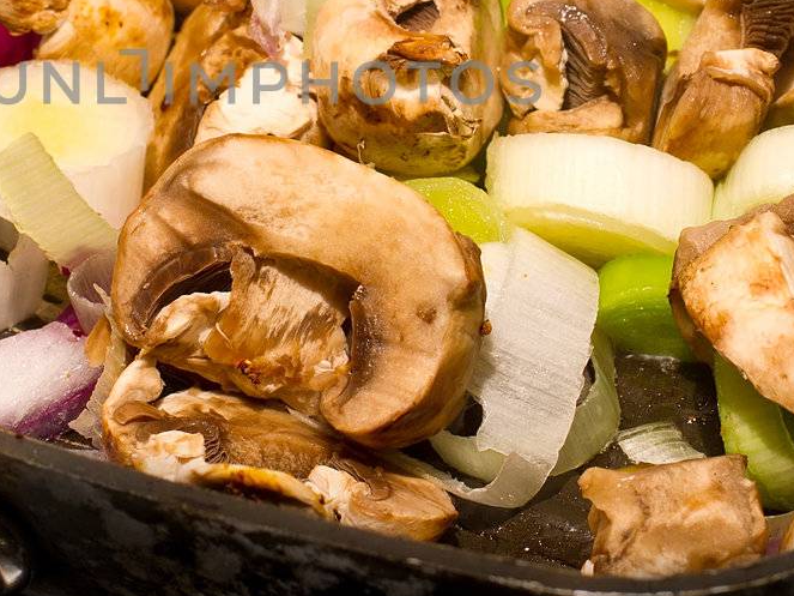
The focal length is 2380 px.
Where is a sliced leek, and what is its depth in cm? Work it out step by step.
Pixel: (596, 193)
Edge pixels: (488, 172), (710, 212)
Size in the image = √((710 - 488)² + (212 - 172)²) = 226 px
Real size ≈ 3.0 cm
Distance from the camera = focal length × real size / size in the image = 2380 × 3.0 / 226 = 31.6 cm
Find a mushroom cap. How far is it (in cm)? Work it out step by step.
Pixel: (305, 286)
Edge pixels: (133, 212), (471, 357)
Size in the image = √((471 - 133)² + (357 - 212)²) = 368 px
Real size ≈ 4.5 cm
Distance from the camera = focal length × real size / size in the image = 2380 × 4.5 / 368 = 29.1 cm
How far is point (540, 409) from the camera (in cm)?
30.4
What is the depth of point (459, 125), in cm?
31.4
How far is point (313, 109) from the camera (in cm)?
32.3
